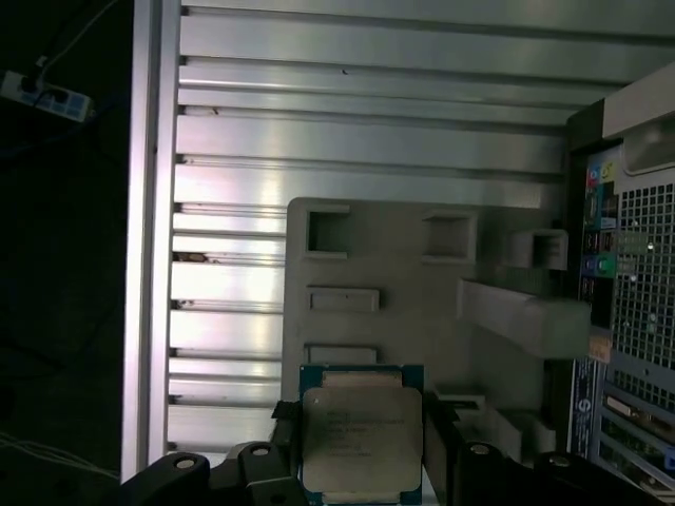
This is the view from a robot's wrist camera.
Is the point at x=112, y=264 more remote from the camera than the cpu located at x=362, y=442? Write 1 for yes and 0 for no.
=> 1
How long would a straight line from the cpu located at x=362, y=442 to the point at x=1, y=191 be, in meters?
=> That's roughly 1.346 m.
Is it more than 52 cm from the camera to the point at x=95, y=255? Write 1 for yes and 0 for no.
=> 1
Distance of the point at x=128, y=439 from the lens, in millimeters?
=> The camera is 341 mm from the point at x=128, y=439.
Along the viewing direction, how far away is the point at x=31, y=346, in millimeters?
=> 1136 mm or so.
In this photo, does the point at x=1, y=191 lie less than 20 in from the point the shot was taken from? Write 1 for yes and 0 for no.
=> 0
